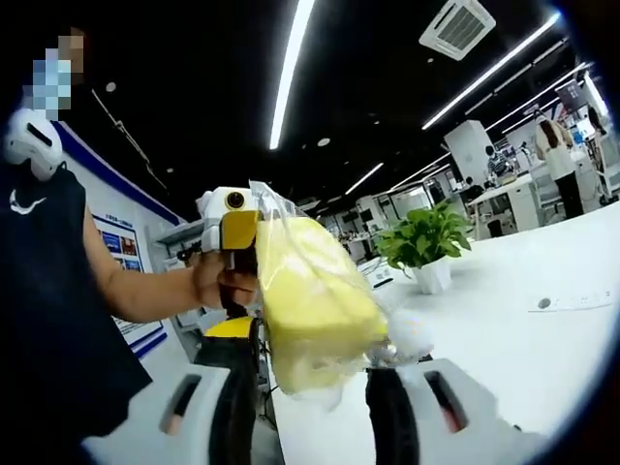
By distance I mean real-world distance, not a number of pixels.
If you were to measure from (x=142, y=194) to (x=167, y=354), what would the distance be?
6.932ft

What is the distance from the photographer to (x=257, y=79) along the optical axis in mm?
1682

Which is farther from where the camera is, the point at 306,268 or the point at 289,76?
the point at 289,76

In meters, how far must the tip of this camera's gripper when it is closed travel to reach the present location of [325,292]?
0.06

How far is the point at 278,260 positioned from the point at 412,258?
2.224ft

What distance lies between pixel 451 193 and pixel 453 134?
62.50 inches

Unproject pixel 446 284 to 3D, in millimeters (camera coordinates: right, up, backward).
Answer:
(494, -201, -611)

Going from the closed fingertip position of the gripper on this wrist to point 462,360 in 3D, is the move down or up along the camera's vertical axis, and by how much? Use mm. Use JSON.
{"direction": "down", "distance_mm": 210}

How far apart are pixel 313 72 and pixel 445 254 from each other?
2.26 meters

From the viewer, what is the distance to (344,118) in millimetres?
2834

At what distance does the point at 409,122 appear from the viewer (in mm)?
3327

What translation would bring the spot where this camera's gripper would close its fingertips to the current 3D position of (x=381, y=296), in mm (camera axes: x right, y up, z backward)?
(311, -255, -739)

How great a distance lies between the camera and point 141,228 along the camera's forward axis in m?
1.92

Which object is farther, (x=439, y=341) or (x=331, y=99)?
(x=331, y=99)

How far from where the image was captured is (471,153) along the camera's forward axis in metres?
3.57

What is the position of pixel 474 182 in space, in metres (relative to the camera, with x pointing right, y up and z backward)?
(3.998, 1.155, -3.734)

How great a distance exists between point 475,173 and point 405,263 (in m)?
4.92

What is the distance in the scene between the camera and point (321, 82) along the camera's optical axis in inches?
78.73

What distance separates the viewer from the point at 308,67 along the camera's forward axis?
5.596 ft

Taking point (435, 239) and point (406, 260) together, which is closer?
point (435, 239)

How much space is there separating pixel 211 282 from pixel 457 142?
572.6cm

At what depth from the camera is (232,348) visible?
0.237 ft

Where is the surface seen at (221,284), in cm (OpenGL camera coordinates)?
(-11.0, -6.7, -22.7)

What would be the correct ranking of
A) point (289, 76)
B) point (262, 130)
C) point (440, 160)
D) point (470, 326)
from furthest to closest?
1. point (440, 160)
2. point (262, 130)
3. point (289, 76)
4. point (470, 326)

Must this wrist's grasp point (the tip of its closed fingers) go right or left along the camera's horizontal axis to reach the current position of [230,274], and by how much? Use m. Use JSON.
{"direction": "left", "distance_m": 0.106}

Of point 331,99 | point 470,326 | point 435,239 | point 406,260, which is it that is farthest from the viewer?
point 331,99

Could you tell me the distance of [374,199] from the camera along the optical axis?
550.7 centimetres
